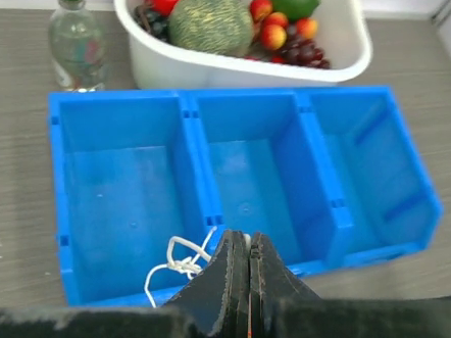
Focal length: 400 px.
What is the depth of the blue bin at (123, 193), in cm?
47.6
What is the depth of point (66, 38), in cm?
45.8
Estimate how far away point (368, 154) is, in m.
0.627
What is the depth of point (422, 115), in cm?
74.6
